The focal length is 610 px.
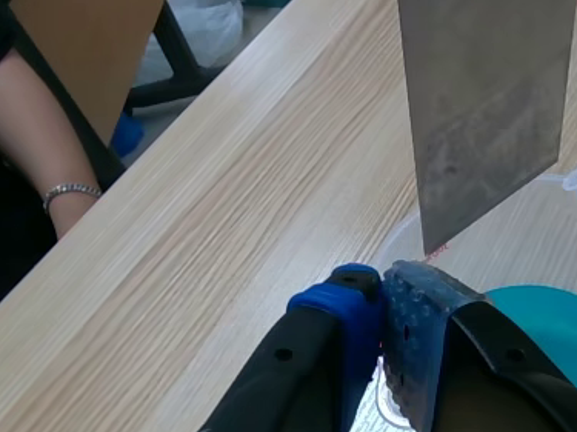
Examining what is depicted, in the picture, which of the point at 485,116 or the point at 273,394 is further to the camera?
the point at 485,116

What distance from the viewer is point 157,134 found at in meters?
1.962

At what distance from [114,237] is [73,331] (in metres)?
0.069

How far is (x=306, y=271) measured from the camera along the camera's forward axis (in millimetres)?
318

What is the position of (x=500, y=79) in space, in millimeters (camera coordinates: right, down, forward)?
(39, -25, 111)

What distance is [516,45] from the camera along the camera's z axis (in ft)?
0.352

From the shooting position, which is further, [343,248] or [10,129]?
[10,129]

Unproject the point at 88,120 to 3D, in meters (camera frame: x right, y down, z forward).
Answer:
(-0.384, -0.182, 1.216)

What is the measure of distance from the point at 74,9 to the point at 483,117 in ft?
3.967

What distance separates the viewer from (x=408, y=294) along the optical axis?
110 mm

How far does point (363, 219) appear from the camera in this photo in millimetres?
332

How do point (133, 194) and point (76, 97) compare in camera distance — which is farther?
point (76, 97)

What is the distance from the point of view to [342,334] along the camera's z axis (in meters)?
0.101

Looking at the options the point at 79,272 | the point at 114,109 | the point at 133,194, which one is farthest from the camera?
the point at 114,109

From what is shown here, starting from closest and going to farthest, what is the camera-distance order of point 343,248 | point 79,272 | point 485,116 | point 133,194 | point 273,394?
point 273,394, point 485,116, point 343,248, point 79,272, point 133,194

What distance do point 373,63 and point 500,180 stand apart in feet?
1.034

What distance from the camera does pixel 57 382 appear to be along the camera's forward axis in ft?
1.058

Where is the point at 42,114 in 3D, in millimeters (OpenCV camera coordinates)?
(-255, -104, 657)

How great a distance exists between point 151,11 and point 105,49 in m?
0.226

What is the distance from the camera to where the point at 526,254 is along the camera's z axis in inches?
8.70

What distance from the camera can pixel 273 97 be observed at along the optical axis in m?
0.440

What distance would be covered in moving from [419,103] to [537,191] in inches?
4.44

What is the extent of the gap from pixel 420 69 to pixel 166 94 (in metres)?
2.001
